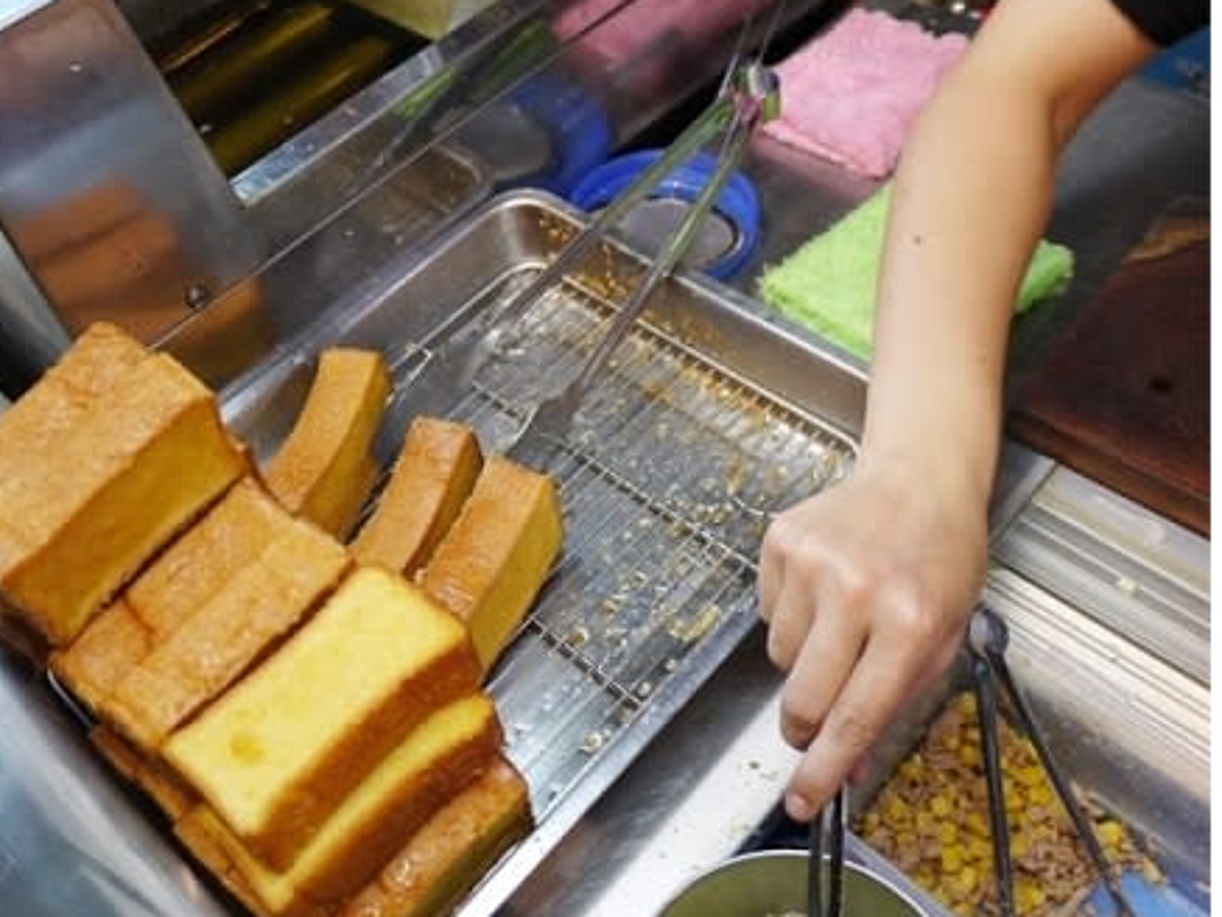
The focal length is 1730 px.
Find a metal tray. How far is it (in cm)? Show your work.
Pixel: (616, 487)
Opposite edges: (560, 202), (599, 795)
Span in the image = √((599 - 560)² + (795 - 202)²) = 594 px
Real span ≈ 33.1 cm
Distance from the camera = focal length · real span / span in the image = 1730 · 33.1 / 594 = 96.4 cm
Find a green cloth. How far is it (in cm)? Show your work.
Pixel: (854, 278)
Opposite edges: (762, 283), (1072, 264)
Span in the image = √((1072 - 762)² + (283 - 264)²) = 311 px
Real span ≈ 18.0 cm
Distance from the camera = focal length · real span / span in the image = 1730 · 18.0 / 311 = 100.1 cm
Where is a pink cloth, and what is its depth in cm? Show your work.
Pixel: (862, 88)
Opposite edges: (781, 141), (963, 34)
Span in the image = √((963 - 781)² + (141 - 34)²) = 211 px
Real span ≈ 13.8 cm
Distance from the camera = focal length · real span / span in the image = 1730 · 13.8 / 211 = 113.1 cm
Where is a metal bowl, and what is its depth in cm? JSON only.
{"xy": [781, 896], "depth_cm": 77.5}
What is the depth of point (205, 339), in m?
1.016
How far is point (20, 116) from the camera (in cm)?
89.2
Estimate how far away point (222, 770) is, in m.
0.763
